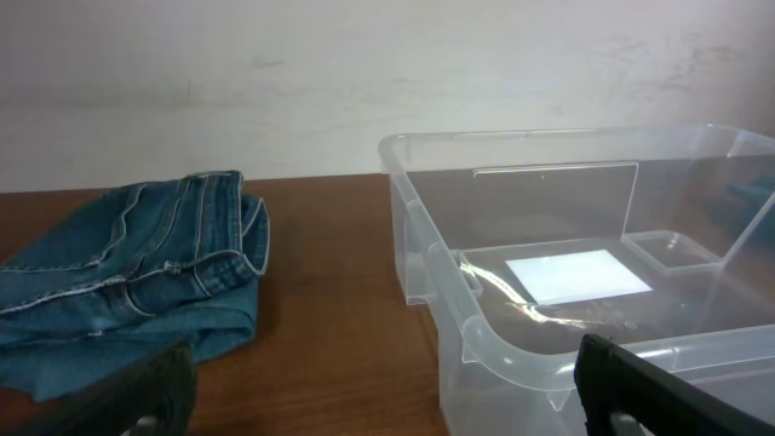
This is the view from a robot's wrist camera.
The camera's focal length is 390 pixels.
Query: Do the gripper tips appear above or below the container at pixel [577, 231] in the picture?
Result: Below.
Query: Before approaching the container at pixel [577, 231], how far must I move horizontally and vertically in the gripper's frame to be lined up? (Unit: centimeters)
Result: Right: 21.9 centimeters; down: 14.2 centimeters.
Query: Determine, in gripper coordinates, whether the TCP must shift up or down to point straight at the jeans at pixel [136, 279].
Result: Down.
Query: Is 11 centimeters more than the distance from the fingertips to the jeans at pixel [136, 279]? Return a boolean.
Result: False
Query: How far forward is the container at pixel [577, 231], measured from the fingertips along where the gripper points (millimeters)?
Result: 333 millimeters.
